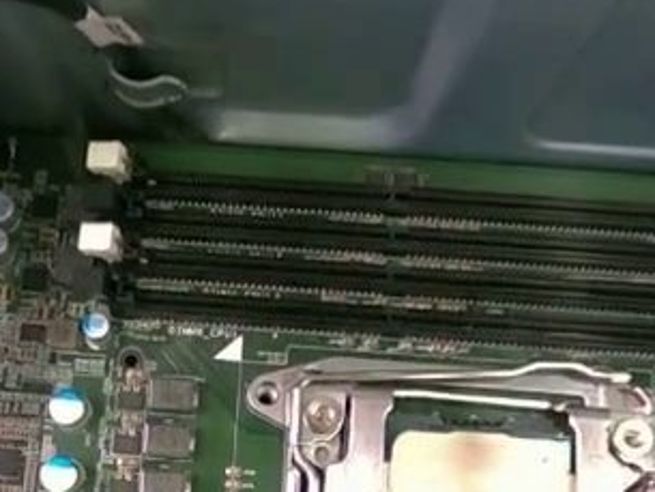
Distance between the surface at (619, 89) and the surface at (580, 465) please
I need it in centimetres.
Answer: 8.1 cm
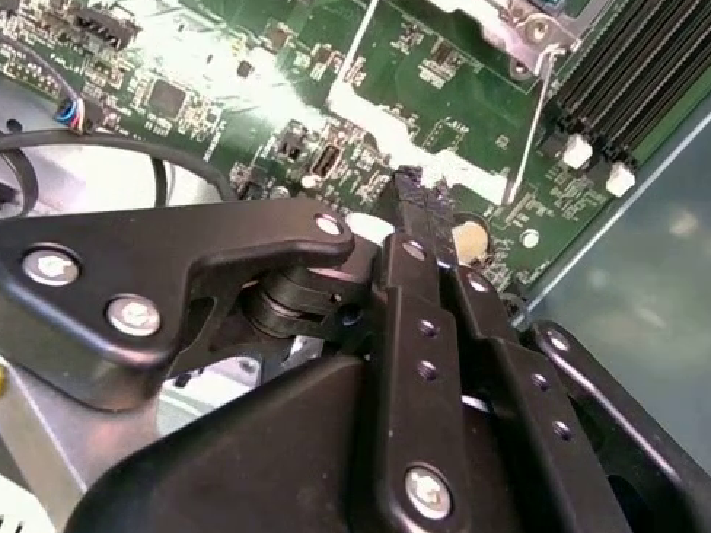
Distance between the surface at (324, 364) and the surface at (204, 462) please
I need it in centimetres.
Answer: 2.8 cm
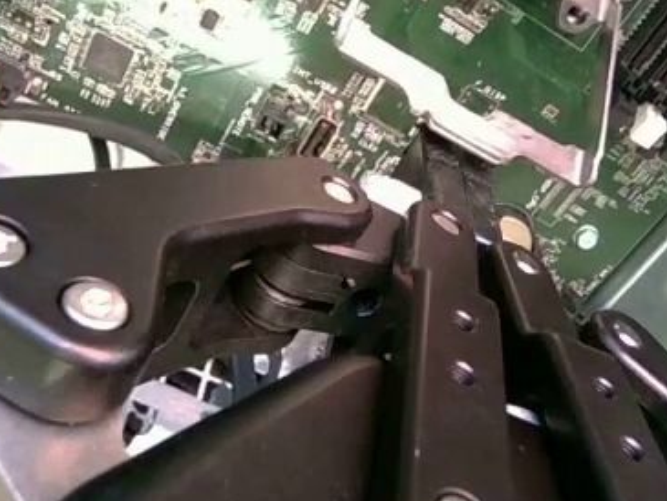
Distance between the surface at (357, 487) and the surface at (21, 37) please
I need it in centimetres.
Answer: 16.9 cm
